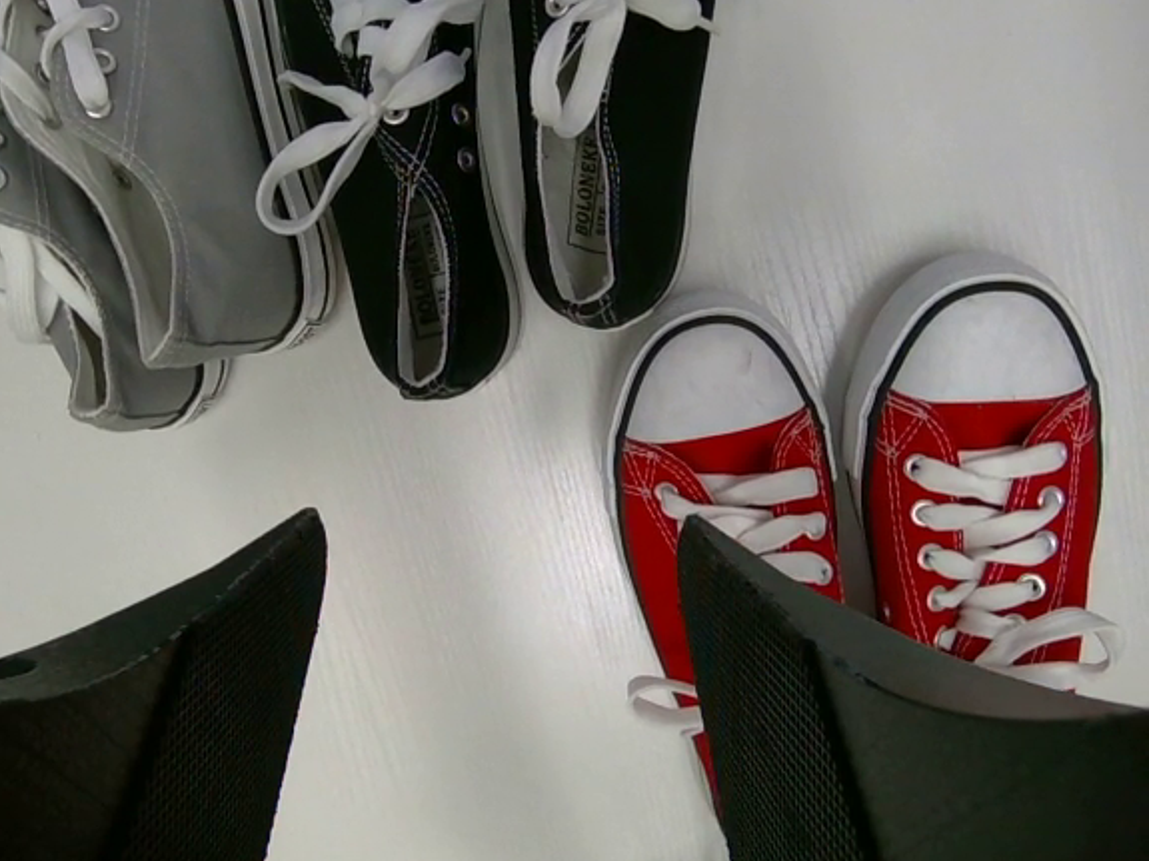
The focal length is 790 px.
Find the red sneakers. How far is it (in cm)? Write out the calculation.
Location: (870, 498)
Opposite edges: (855, 478), (1102, 467)
Apparent size = sqrt((1102 - 855)^2 + (478 - 467)^2) = 247 px
Real size ≈ 8.5 cm
Distance from the camera = focal length * real size / apparent size = 790 * 8.5 / 247 = 27.2 cm
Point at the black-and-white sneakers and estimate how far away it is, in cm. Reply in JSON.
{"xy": [410, 196], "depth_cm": 27.6}
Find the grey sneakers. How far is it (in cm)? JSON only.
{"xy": [110, 196], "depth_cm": 29.3}
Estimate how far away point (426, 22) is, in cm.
22.6
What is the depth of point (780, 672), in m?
0.091
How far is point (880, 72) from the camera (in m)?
0.298
